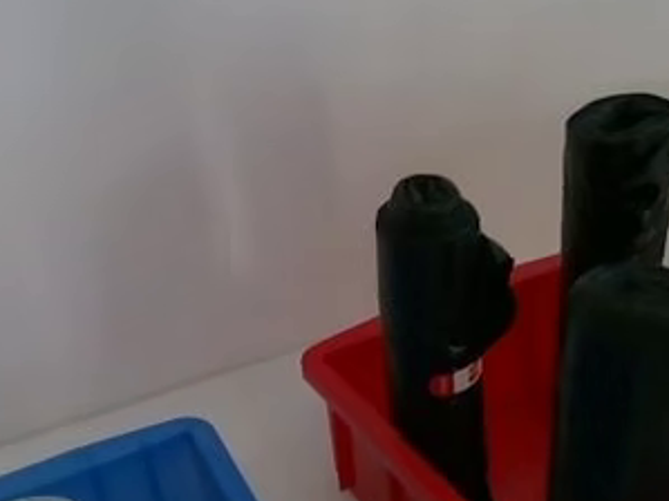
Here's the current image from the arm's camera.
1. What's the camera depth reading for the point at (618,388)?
about 24.1 cm
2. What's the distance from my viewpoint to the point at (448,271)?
about 31.2 cm
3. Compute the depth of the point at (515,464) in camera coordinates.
about 42.8 cm
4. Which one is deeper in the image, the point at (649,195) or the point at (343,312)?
the point at (343,312)
